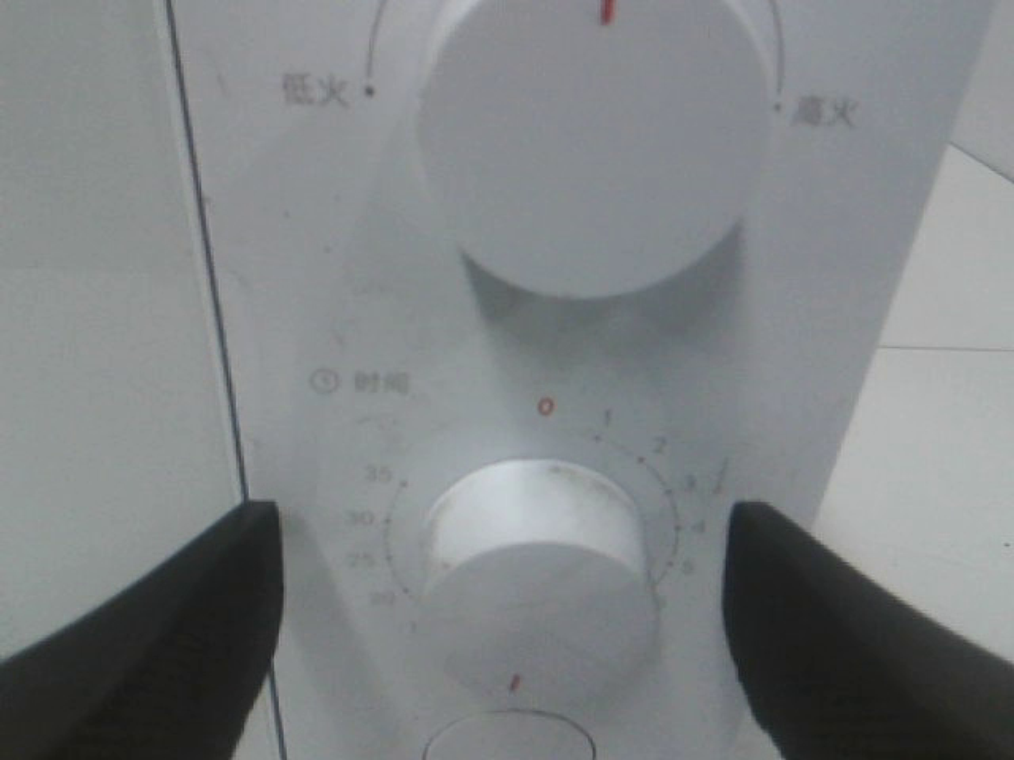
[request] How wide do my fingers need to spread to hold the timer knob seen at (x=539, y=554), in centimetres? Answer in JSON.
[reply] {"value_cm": 3.3}
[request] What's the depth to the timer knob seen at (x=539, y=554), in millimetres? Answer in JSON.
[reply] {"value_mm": 114}
